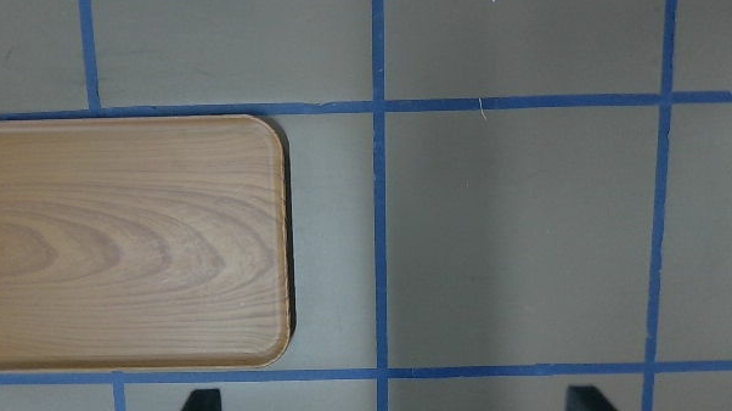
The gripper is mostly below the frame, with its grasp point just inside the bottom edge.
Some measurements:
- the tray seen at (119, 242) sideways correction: 21.4 cm left
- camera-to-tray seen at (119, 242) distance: 49.9 cm
